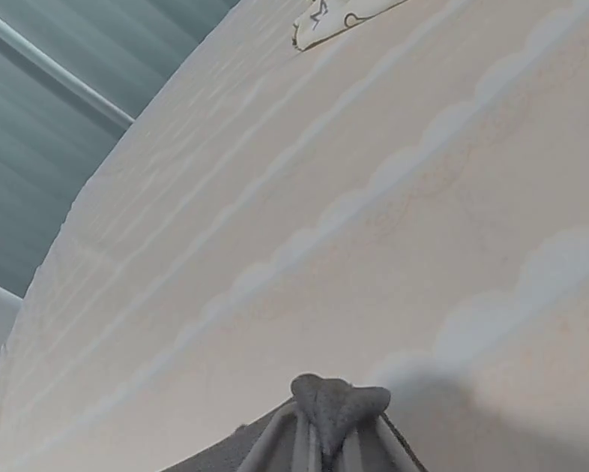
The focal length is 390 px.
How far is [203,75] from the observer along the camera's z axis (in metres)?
0.669

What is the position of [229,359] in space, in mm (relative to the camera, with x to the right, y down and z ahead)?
(-30, 57, 175)

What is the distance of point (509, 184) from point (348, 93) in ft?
0.426

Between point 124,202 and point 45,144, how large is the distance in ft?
4.654

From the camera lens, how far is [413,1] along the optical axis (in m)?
0.220

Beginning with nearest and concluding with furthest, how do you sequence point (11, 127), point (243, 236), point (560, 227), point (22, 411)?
point (560, 227), point (243, 236), point (22, 411), point (11, 127)

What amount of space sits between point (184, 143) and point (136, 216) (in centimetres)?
10.7

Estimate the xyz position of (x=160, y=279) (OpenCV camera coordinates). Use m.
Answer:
(-0.101, 0.034, 0.287)

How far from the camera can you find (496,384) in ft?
0.291

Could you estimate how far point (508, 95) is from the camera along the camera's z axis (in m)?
0.128

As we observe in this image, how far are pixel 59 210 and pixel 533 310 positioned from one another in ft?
7.125

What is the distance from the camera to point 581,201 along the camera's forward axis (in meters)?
0.092

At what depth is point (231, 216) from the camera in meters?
0.251

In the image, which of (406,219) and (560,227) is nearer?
(560,227)

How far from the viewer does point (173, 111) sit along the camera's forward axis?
69.0 centimetres

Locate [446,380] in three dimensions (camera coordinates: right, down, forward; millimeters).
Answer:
(41, 40, 100)

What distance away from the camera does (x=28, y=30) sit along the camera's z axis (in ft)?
4.108

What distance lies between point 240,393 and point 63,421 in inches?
10.25

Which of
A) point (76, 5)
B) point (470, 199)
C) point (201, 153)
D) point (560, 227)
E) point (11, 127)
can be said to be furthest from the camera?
point (11, 127)

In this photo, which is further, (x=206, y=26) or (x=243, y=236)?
(x=206, y=26)

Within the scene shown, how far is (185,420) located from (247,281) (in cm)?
7.5

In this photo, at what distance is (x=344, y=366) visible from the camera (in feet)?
0.420

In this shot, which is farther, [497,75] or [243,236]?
[243,236]
